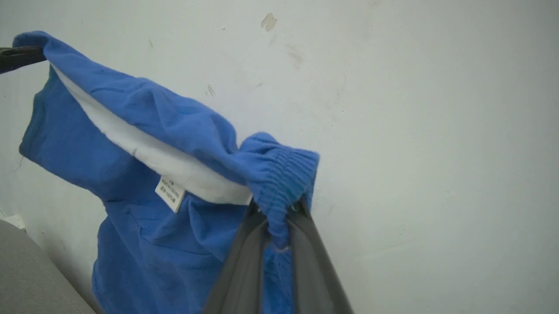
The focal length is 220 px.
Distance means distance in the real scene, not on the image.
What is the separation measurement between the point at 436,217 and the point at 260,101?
0.616 ft

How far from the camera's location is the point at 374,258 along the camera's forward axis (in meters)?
0.190

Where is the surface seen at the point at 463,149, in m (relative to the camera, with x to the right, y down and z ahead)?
(0.140, -0.006, 0.159)

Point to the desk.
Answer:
(26, 270)

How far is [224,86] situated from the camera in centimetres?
24.2

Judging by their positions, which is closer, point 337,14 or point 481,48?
point 481,48

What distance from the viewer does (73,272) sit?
1.491ft

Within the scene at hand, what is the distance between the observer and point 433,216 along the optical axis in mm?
169

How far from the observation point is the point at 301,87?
0.677ft

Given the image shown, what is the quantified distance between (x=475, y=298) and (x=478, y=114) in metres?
0.146

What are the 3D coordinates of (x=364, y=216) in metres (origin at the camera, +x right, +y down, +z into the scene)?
(0.076, 0.053, 0.189)

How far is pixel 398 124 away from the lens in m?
0.174

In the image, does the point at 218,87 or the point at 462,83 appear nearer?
the point at 462,83

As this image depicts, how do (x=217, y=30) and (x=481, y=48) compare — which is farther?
(x=217, y=30)

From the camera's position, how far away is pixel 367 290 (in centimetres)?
19.6

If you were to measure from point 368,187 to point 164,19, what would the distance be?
0.317m

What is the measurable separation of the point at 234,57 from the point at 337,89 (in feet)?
0.393

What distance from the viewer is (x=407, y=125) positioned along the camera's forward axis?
172 mm
